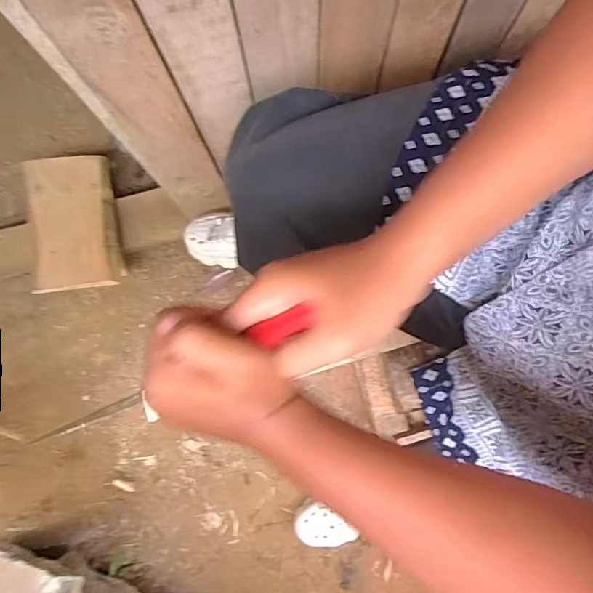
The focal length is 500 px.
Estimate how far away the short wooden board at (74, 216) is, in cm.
111.1
